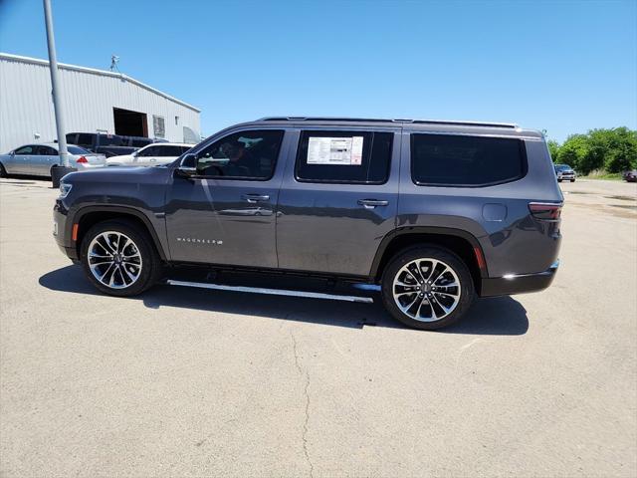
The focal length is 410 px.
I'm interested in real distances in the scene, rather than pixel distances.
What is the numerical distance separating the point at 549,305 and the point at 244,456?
401cm

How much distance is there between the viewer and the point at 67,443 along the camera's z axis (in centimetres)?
230

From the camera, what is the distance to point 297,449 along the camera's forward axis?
232 cm

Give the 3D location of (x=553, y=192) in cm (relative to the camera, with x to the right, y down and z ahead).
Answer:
(209, -41, 362)

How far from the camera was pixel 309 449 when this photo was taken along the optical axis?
2320 mm

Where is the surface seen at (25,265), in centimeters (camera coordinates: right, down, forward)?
(-398, 36, 554)

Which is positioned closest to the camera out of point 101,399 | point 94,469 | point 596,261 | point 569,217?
point 94,469

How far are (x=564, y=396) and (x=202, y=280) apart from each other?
12.3 ft

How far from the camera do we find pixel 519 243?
3.65 m

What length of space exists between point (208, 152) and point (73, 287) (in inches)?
92.2

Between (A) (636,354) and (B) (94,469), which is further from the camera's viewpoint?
(A) (636,354)

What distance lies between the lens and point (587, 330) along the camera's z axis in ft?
13.4

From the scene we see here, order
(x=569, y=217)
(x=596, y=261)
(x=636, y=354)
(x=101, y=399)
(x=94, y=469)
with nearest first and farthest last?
(x=94, y=469), (x=101, y=399), (x=636, y=354), (x=596, y=261), (x=569, y=217)

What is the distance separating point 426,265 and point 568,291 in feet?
8.72

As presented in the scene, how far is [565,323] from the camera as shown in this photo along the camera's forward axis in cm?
424

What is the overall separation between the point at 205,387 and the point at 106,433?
664 mm

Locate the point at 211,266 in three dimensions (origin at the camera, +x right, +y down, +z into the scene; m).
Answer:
(-1.13, 0.29, 4.32)

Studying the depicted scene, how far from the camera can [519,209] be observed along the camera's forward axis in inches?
142

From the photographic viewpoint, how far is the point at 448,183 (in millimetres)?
3770

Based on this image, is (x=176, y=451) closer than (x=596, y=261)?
Yes

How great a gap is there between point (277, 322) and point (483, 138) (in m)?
2.60

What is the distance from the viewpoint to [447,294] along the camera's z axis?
12.8 feet

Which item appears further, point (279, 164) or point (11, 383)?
point (279, 164)
